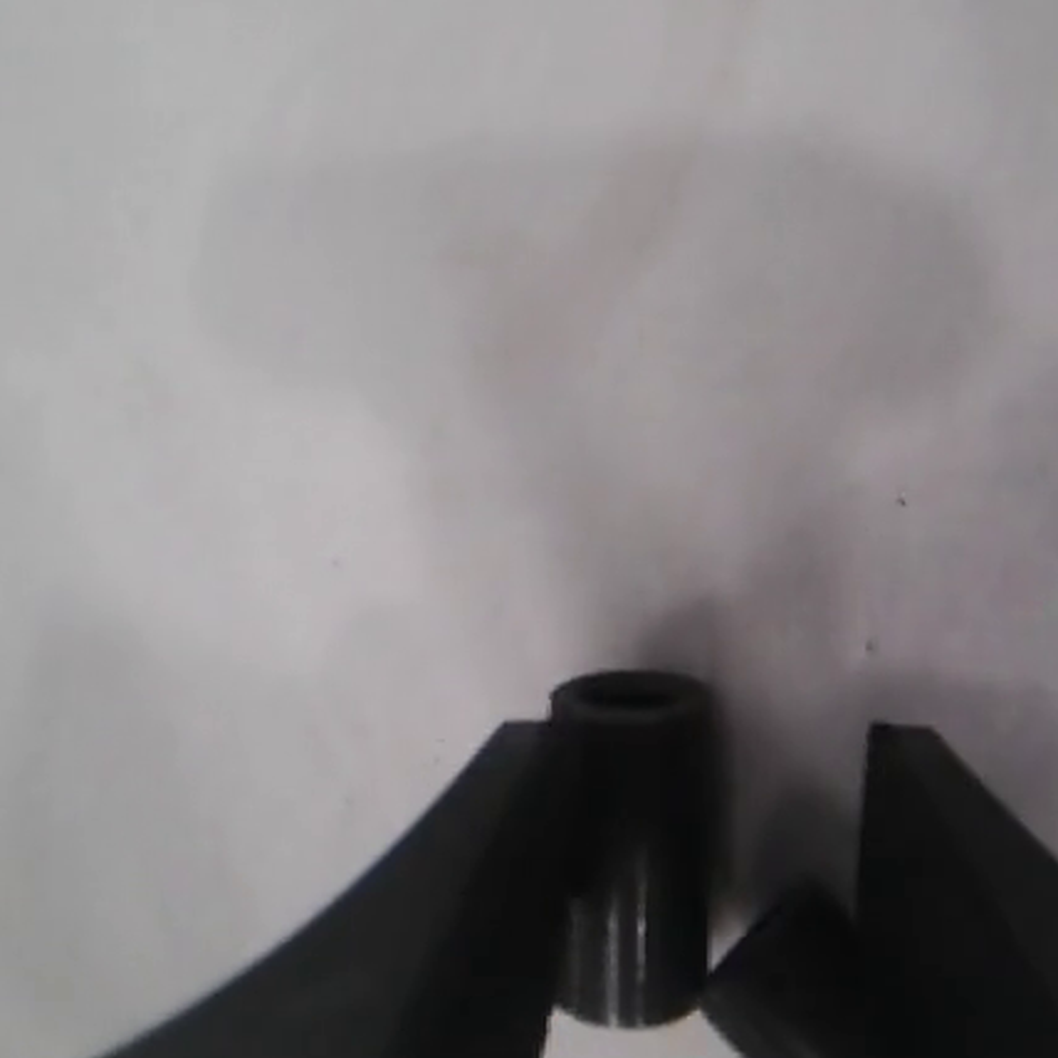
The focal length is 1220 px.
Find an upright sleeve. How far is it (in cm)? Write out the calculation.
Location: (636, 841)
Endpoints: (635, 673), (635, 1027)
Size in pixels = 1027 - 673 = 354 px
Actual size ≈ 3.4 cm
Depth = focal length · actual size / size in pixels = 1220 · 3.4 / 354 = 11.7 cm
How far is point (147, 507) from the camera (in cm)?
15.6
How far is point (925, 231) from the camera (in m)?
0.114
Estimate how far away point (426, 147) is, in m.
0.133
